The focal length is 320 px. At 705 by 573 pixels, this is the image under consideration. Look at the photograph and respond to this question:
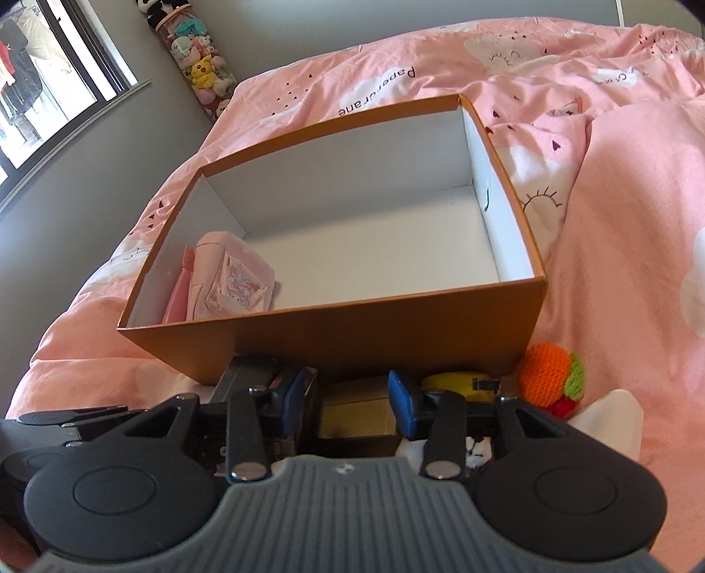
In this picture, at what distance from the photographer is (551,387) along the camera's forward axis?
17.0cm

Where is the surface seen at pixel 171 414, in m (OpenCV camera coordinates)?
(-0.048, 0.032, 0.078)

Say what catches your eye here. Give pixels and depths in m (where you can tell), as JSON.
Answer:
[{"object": "brown box", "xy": [357, 406], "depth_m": 0.198}, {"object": "orange knitted toy", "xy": [551, 375], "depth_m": 0.171}, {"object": "yellow tape measure", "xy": [458, 384]}]

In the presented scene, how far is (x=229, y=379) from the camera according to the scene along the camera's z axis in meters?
0.187

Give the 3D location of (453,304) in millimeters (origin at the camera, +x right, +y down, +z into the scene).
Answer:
(51, 4, 151)

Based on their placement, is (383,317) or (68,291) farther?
(68,291)

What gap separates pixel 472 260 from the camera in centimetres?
28.1

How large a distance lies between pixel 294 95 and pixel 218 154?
0.327 metres

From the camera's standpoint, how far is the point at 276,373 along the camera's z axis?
0.199 meters

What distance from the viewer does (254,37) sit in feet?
4.761

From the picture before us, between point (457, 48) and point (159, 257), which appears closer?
point (159, 257)

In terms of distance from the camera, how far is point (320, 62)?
0.836m

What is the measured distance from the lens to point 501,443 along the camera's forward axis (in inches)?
2.59

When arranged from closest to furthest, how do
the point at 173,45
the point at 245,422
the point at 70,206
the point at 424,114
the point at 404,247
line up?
the point at 245,422 < the point at 424,114 < the point at 404,247 < the point at 70,206 < the point at 173,45

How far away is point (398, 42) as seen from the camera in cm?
54.3

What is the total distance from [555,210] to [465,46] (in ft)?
1.711

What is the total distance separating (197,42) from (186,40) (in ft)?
0.246

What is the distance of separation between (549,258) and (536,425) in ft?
0.767
